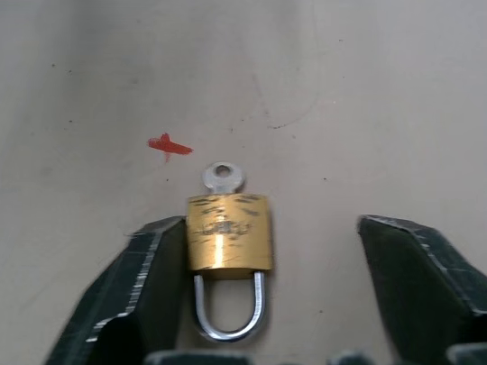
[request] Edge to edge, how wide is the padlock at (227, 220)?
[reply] Approximately 23 mm
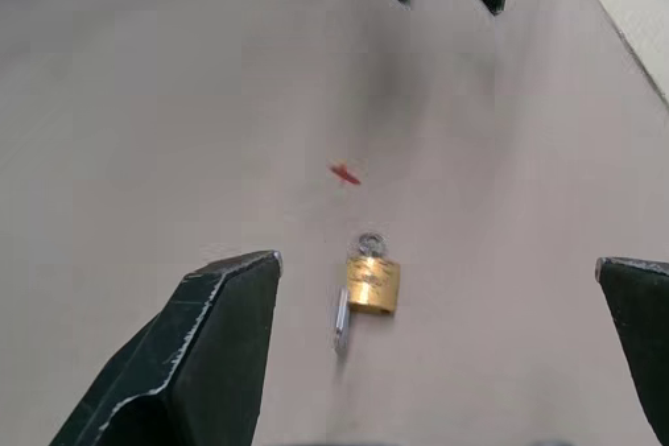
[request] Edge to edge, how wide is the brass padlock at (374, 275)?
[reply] Approximately 23 mm
